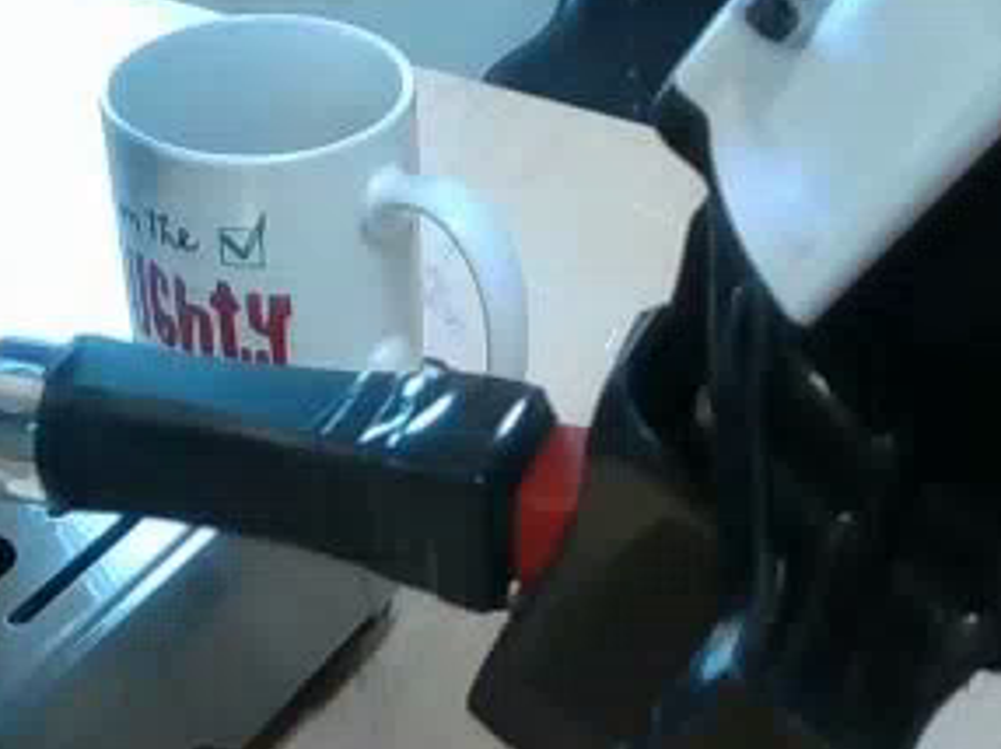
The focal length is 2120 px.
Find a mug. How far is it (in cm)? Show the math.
Location: (260, 194)
Endpoints: (113, 196), (481, 196)
Span in pixels = 481 − 113 = 368 px
True span ≈ 9.6 cm
Distance = focal length × true span ÷ span in pixels = 2120 × 9.6 ÷ 368 = 55.3 cm
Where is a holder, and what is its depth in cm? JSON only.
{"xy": [99, 428], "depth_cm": 32.1}
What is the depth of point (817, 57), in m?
0.219
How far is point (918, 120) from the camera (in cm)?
20.9
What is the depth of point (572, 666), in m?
0.281
